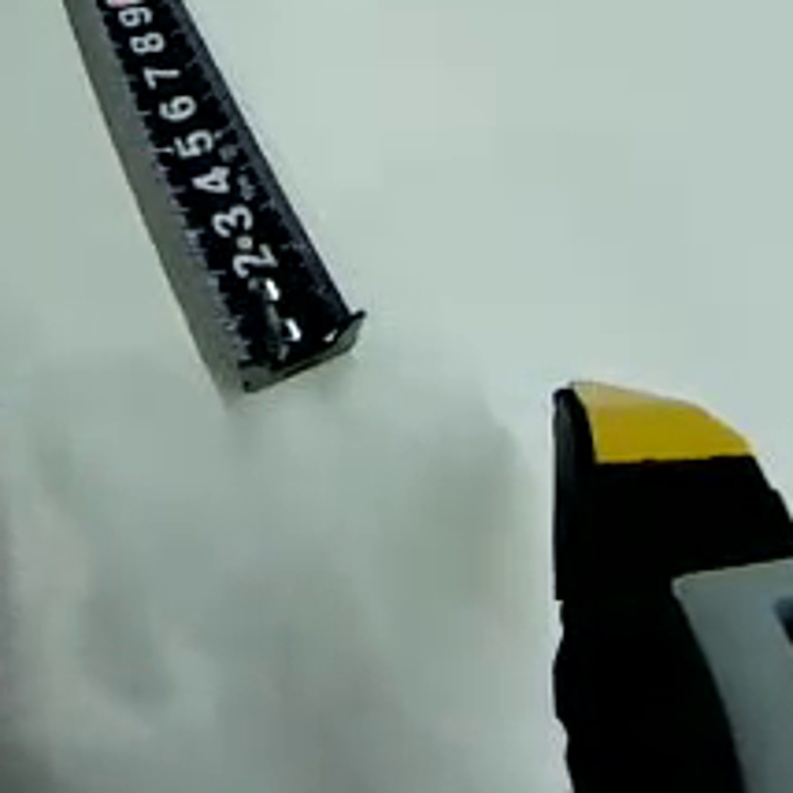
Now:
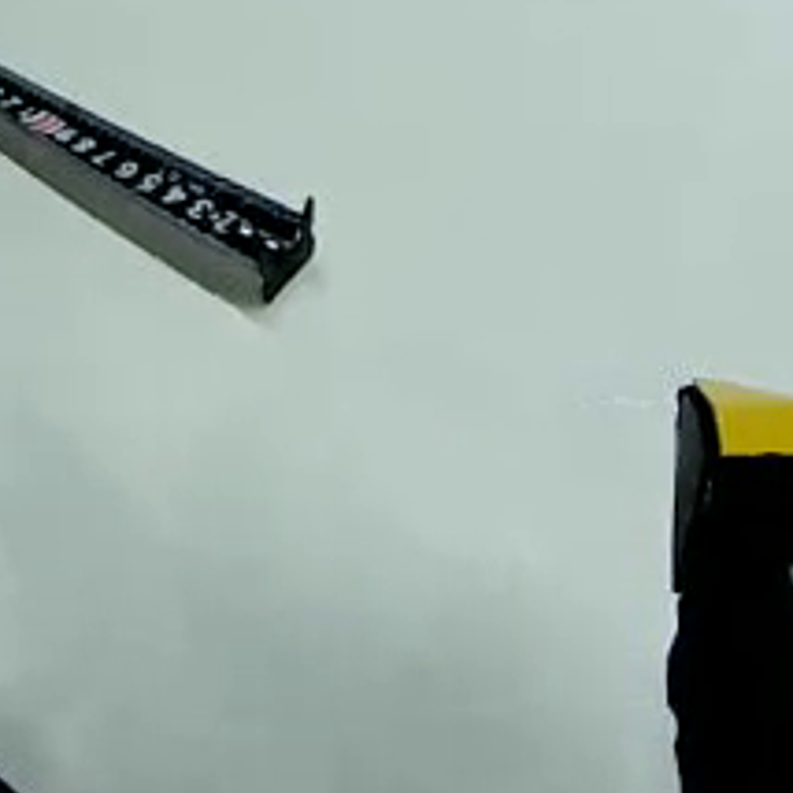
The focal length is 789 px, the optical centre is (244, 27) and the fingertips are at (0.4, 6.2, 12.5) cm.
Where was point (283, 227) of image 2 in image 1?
[322, 312]
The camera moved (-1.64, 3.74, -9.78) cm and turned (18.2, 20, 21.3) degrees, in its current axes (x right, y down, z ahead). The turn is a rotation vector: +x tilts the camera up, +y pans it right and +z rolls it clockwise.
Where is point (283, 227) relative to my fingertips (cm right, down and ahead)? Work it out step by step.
Match in image 1: (322, 312)
Lens distortion: small
Corrected for the turn = (322, 312) rotated by (-18.2, -20, -21.3) degrees = (208, 636)
Shift in y = 636 - 227 = 409 px
Pixels from centre = 636 - 27 = 609 px
Depth = (focal length * move down - pixels from centre * move ahead) / shift = (789 * 3.74 - 609 * (-9.78)) / 409 = (2950.86 - (-5956.02)) / 409 = 8906.88 / 409 = 21.8 cm
Right of the camera: about 1.1 cm
Down from the camera: about 5.7 cm
Offset = (right, down, depth) - fingertips = (1.1, 5.7, 21.8) - (0.4, 6.2, 12.5) = (0.7, -0.5, 9.3) cm
If I closed now, would that point be between the fingertips? no
